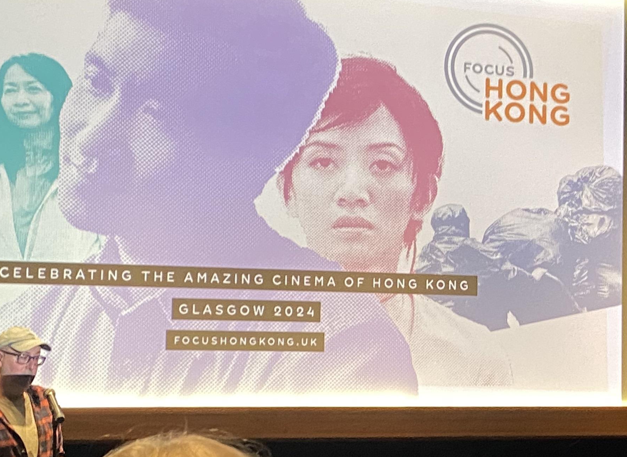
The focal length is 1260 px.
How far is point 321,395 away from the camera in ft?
22.0

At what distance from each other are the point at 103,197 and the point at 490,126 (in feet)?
7.17

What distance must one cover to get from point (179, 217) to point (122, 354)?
2.46ft

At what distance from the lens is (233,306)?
21.6 ft

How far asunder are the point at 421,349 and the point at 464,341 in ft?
0.83

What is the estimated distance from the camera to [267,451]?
259 centimetres

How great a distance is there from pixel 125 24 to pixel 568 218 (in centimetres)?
269

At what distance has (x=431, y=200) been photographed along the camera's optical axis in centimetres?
693

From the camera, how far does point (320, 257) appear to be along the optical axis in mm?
6737

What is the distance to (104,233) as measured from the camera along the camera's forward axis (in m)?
6.40

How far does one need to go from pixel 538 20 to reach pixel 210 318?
101 inches

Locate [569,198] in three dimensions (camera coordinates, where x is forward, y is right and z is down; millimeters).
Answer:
(7164, 1459, -173)

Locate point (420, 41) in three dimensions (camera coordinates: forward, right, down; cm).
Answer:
(695, 59, -103)

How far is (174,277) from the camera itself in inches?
255

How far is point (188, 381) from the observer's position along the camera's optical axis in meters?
6.48

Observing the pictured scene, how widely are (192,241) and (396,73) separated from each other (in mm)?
1464

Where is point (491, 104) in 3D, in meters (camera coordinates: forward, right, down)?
(7.05, 1.00, -0.69)

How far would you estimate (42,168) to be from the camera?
250 inches
